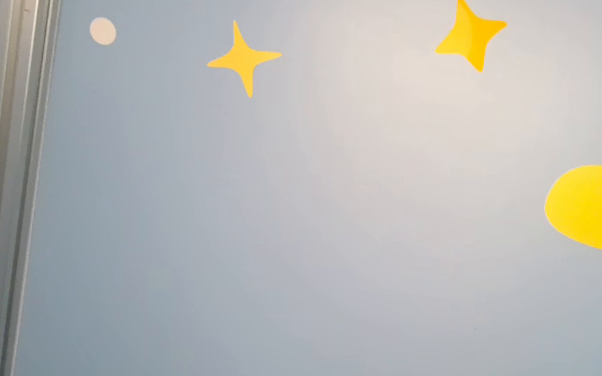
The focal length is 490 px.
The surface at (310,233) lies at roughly 46cm from the camera.
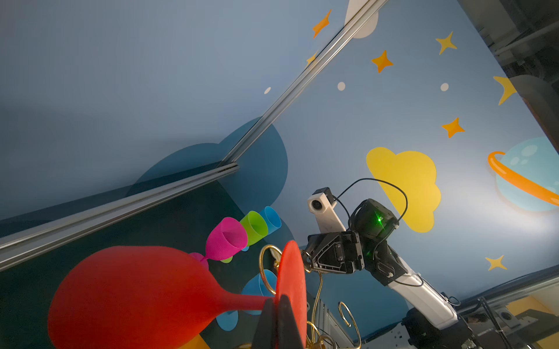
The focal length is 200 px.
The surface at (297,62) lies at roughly 56cm from the camera.
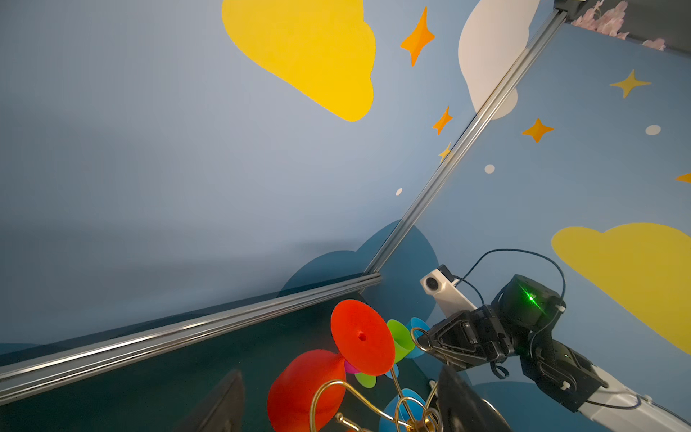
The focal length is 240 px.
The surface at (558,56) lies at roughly 60cm from the camera.
